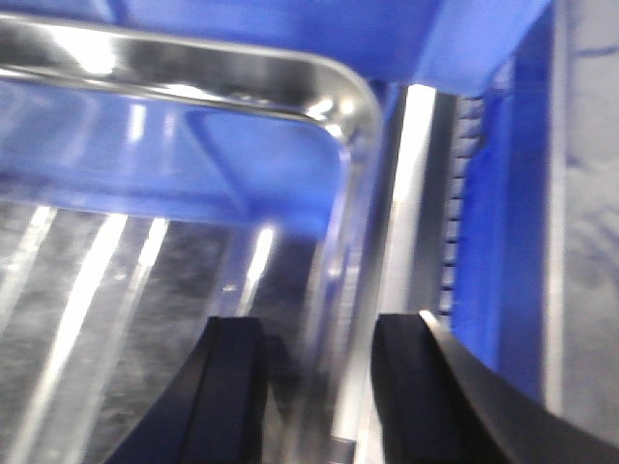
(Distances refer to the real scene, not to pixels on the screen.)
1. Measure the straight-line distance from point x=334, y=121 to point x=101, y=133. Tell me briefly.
Point x=334, y=121 and point x=101, y=133 sit about 10.5 cm from each other.
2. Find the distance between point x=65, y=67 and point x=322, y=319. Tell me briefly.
Going straight from point x=65, y=67 to point x=322, y=319 covers 13.1 cm.
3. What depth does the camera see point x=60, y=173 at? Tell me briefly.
Point x=60, y=173 has a depth from the camera of 22.0 cm.
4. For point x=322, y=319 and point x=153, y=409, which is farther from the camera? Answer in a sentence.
Between point x=153, y=409 and point x=322, y=319, the one that lies farther from the camera is point x=322, y=319.
